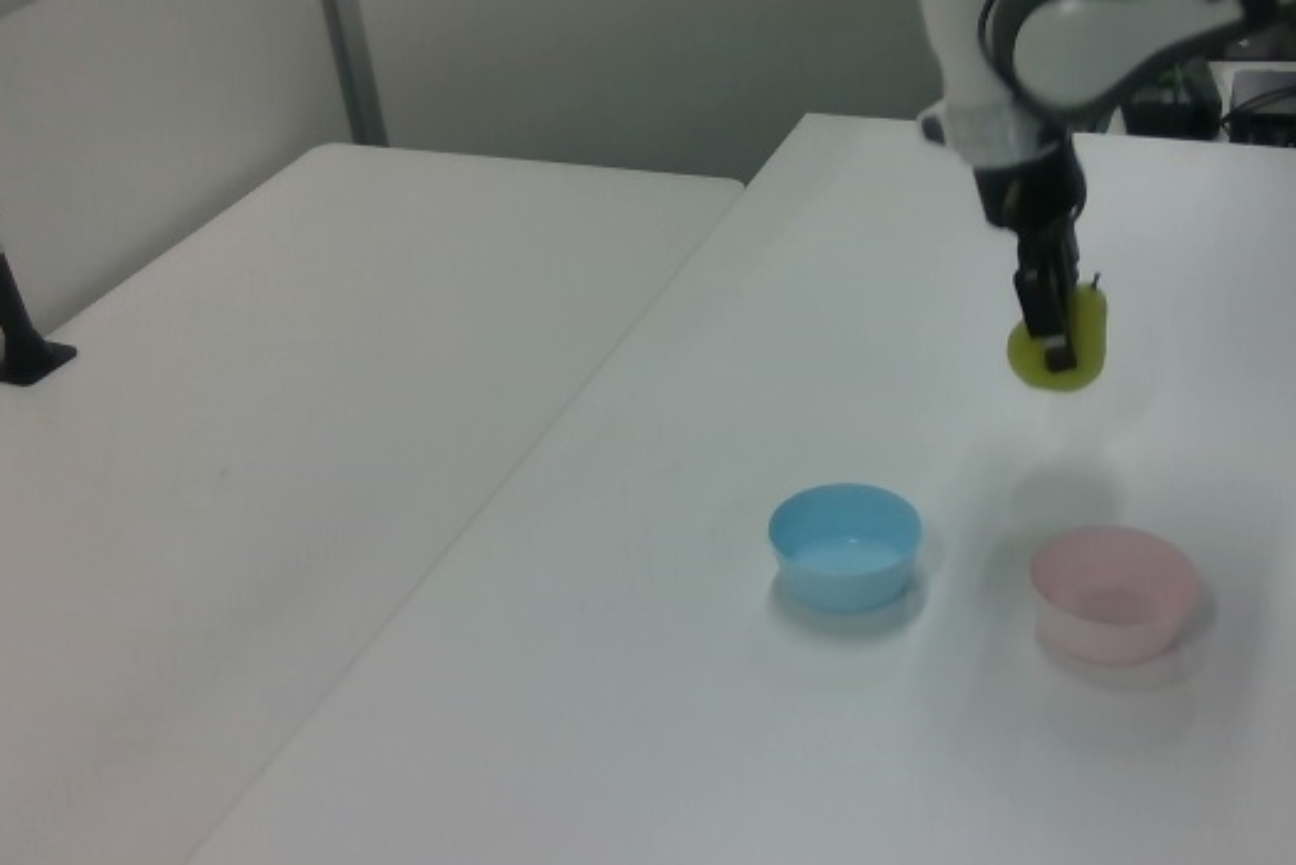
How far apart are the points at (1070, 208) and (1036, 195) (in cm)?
3.1
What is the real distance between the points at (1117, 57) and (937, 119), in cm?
22.7
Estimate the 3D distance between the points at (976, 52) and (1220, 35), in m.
0.19
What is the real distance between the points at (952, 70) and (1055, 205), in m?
0.13
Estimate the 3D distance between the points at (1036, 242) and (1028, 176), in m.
0.05
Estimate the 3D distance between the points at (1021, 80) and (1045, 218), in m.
0.17
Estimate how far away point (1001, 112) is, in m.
1.05
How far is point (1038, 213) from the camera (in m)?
1.10
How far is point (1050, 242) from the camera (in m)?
1.12
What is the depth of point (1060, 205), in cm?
110.0
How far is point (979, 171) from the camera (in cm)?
111.7
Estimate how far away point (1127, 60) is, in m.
0.91
